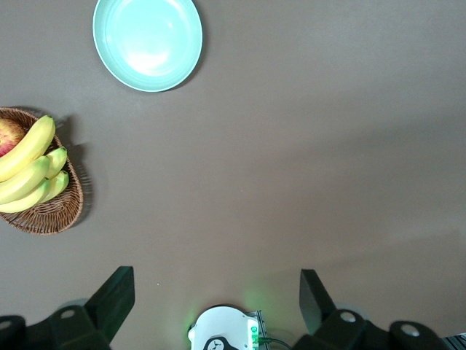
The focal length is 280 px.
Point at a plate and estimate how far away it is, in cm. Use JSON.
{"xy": [148, 40], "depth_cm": 53.1}
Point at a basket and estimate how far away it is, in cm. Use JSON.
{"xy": [52, 216], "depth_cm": 63.2}
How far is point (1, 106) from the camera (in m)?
0.536
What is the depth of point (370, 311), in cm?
74.5
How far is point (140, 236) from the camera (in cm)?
66.4
